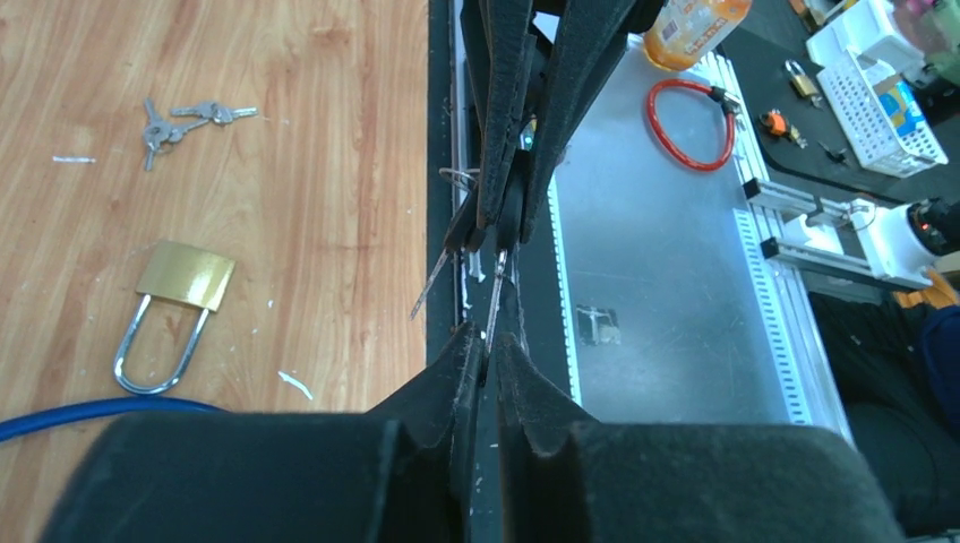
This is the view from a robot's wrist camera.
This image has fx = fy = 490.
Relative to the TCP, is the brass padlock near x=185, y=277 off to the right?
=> No.
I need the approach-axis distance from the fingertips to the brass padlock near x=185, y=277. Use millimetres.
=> 153
